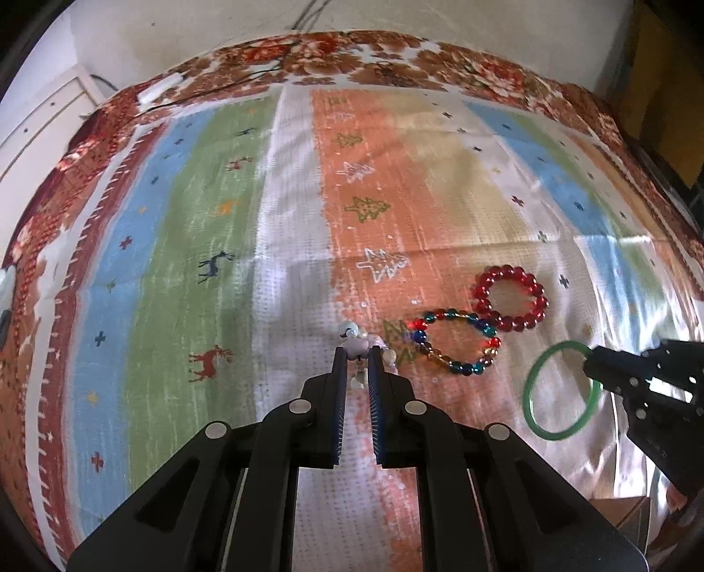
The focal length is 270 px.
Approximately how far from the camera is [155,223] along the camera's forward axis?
23.2 centimetres

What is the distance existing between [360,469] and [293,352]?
3.54 inches

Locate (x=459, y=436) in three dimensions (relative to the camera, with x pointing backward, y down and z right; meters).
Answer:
(-0.066, 0.042, 0.029)

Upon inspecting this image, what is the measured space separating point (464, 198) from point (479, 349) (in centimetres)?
17.0

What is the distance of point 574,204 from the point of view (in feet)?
0.967

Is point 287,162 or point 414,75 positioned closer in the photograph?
point 287,162

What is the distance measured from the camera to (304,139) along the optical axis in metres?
0.315

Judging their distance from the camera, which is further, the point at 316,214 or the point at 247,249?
the point at 316,214

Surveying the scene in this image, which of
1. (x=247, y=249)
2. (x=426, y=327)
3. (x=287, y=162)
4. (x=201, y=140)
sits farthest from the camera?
(x=201, y=140)

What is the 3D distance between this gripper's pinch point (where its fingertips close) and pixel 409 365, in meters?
0.064

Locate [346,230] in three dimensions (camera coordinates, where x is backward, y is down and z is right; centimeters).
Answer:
(-23.9, -5.4, -0.9)

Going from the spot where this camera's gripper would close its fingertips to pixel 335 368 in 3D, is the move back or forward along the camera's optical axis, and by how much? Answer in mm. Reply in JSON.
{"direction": "back", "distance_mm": 28}

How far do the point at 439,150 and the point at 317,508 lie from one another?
15.75 inches

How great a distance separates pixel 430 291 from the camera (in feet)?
0.695

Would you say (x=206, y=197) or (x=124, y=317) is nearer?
(x=124, y=317)

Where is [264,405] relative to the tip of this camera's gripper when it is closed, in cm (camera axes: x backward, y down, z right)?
(-2.7, 4.0, -6.0)

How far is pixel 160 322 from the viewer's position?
17.9 cm

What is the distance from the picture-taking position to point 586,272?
0.229m

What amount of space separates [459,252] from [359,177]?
0.443 feet

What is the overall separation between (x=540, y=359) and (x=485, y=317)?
0.210 feet

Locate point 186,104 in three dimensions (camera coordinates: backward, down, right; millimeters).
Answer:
(-407, -416, -381)

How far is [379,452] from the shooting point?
68mm

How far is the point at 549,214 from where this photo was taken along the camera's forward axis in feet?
0.896

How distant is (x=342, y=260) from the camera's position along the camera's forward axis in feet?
0.726

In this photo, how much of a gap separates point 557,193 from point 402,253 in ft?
0.951

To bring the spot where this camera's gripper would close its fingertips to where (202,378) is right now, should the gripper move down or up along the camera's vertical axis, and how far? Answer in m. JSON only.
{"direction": "down", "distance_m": 0.027}

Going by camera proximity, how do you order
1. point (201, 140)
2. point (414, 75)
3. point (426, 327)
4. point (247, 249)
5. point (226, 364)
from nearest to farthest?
point (226, 364)
point (426, 327)
point (247, 249)
point (201, 140)
point (414, 75)
